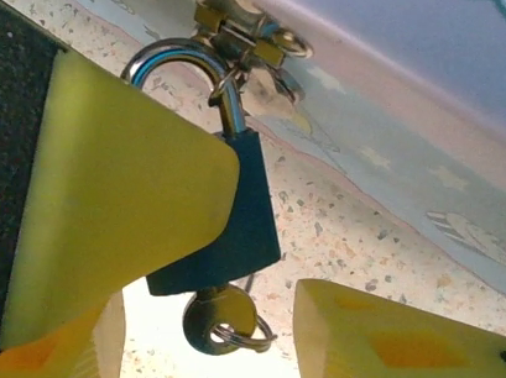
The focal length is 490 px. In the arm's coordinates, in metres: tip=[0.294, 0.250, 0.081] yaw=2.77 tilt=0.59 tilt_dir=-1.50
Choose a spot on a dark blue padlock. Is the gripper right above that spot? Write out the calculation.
Dark blue padlock: pixel (243, 218)
Where the gripper would land: (208, 303)
Offset right in the image ≈ 0.008 m
Offset up in the image ≈ 0.017 m
Image right, in the arm's axes = (cos(yaw), sin(yaw)) = (cos(2.77), sin(2.77)) = (-0.932, 0.363)
Image up, in the arm's axes = (-sin(yaw), cos(yaw)) = (-0.363, -0.932)
Move = offset right × image right + offset up × image up = 0.008 × (-0.932, 0.363) + 0.017 × (-0.363, -0.932) = (-0.014, -0.013) m
Goal = tip + move = (0.294, 0.250) + (-0.014, -0.013) = (0.280, 0.237) m
Length of the move = √((-0.014)² + (-0.013)²) = 0.019 m
Lined up (within 0.02 m)? 0.019 < 0.02, so yes
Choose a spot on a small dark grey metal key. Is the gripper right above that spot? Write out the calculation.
Small dark grey metal key: pixel (212, 323)
Where the gripper would land: (208, 303)
Offset right in the image ≈ 0.001 m
Offset up in the image ≈ -0.003 m
Image right, in the arm's axes = (cos(yaw), sin(yaw)) = (cos(2.77), sin(2.77)) = (-0.932, 0.363)
Image up, in the arm's axes = (-sin(yaw), cos(yaw)) = (-0.363, -0.932)
Move = offset right × image right + offset up × image up = 0.001 × (-0.932, 0.363) + (-0.003) × (-0.363, -0.932) = (0.000, 0.003) m
Goal = tip + move = (0.294, 0.250) + (0.000, 0.003) = (0.294, 0.253) m
Length of the move = √(0.000² + 0.003²) = 0.003 m
Lined up (within 0.02 m)? 0.003 < 0.02, so yes
